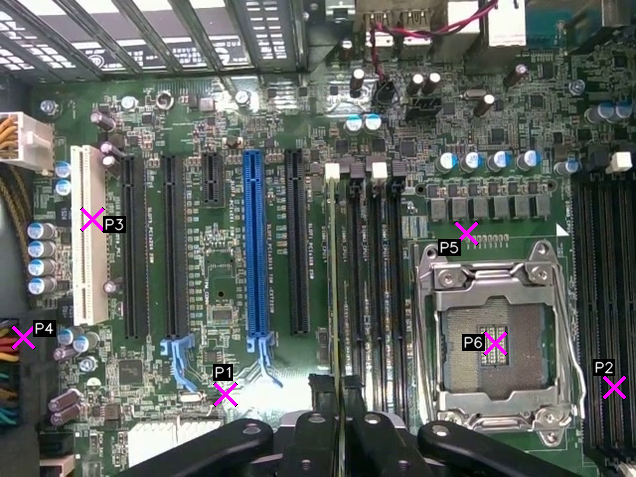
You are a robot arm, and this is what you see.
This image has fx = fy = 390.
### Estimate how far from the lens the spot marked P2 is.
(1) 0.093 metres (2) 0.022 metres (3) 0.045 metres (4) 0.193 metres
4

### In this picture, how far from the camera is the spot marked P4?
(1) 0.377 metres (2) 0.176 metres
2

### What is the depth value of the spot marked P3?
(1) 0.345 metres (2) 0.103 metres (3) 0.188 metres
3

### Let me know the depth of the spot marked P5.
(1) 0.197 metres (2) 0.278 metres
1

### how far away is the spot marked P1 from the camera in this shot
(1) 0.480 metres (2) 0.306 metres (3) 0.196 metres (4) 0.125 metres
3

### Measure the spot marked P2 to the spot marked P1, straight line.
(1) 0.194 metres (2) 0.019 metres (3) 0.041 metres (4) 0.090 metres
1

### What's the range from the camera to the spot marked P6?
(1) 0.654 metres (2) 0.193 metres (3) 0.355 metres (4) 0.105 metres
2

